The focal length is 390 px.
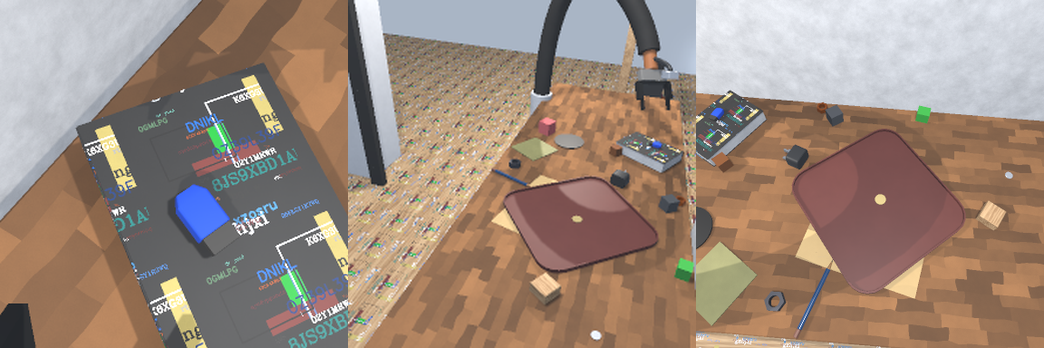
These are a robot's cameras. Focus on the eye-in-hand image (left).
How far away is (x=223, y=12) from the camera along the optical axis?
0.301 m

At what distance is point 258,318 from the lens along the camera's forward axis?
19.2 centimetres

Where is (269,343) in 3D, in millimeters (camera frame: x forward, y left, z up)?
(187, -48, -86)

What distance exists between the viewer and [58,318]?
21.6 cm

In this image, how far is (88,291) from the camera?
222mm

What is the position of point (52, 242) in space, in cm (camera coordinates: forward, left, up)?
(23.1, 7.3, -4.1)

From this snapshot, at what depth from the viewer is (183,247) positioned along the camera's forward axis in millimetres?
202

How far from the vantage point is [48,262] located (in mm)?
227

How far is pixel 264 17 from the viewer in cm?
30.2

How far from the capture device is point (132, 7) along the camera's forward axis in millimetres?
724

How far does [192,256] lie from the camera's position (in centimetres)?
20.1
